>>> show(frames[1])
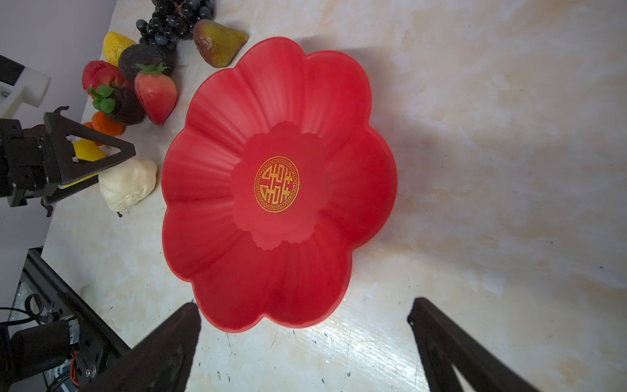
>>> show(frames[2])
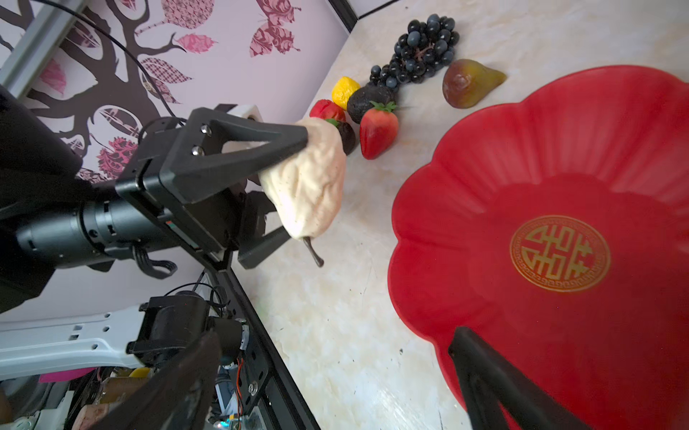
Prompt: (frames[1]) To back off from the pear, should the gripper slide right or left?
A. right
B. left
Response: A. right

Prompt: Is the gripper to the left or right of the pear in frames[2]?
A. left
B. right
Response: A. left

